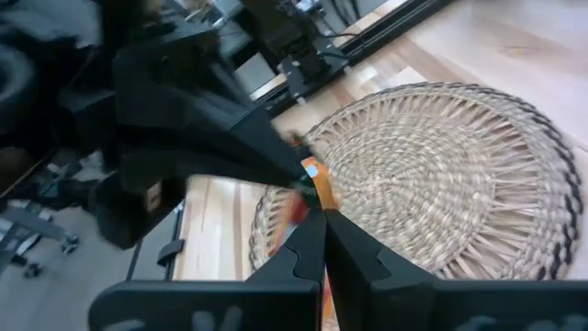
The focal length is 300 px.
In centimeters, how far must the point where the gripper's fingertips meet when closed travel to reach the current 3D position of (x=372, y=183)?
27.4

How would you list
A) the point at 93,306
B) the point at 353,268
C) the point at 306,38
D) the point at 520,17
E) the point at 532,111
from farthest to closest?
the point at 306,38
the point at 520,17
the point at 532,111
the point at 353,268
the point at 93,306

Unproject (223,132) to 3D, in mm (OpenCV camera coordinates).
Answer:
(-28, -14, 119)

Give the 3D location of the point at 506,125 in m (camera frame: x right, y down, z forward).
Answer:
(0.230, -0.045, 0.323)

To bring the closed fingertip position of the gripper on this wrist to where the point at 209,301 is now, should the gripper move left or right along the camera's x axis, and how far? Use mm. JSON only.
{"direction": "left", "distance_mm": 21}

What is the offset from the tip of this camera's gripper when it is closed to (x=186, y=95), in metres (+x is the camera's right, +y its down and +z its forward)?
(-0.052, -0.046, 0.005)

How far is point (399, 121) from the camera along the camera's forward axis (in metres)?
0.415

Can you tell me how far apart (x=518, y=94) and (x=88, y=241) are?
11.289 ft

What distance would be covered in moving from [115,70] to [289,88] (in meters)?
0.525

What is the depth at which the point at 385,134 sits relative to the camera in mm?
415

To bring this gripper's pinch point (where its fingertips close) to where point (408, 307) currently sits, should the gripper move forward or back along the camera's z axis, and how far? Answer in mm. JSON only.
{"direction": "back", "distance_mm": 65}

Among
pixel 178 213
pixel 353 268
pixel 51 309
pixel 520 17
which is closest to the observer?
pixel 353 268

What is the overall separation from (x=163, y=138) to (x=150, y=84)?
0.094 ft

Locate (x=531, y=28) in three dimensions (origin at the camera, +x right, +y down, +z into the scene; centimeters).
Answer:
(31.7, -18.5, 39.8)

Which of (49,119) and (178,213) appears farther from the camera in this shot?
(178,213)

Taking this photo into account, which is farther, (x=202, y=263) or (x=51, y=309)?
(x=51, y=309)

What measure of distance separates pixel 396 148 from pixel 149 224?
0.307 meters

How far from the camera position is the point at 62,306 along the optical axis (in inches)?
91.50

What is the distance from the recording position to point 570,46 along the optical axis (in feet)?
1.142

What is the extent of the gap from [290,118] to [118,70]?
0.497 meters

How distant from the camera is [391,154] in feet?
1.261

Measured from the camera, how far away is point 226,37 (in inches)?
39.86

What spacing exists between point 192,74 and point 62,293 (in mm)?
3184

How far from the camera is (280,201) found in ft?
1.455

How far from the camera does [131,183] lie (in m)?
0.137

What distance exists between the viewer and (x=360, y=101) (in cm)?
49.4

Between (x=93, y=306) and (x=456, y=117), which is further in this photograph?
(x=456, y=117)
